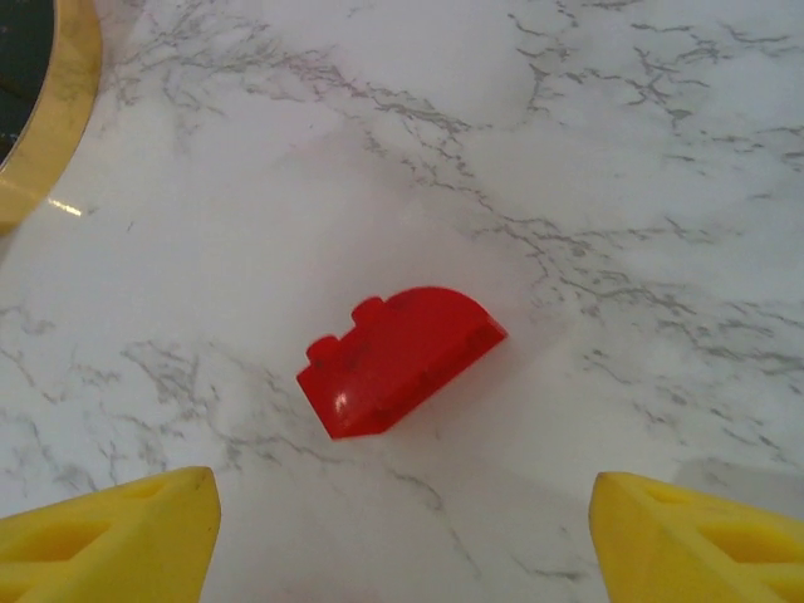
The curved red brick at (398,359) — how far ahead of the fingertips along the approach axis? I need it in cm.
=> 2.9 centimeters
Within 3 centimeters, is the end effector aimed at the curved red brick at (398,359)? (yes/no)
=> Yes
